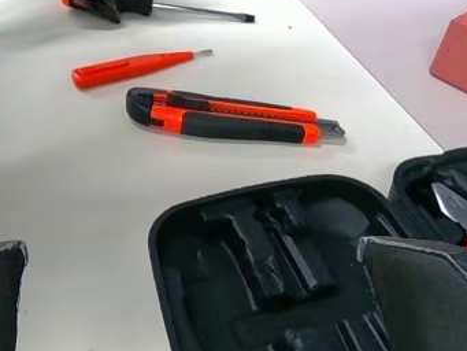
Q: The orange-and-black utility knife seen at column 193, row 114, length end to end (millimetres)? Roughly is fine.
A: roughly 146 mm
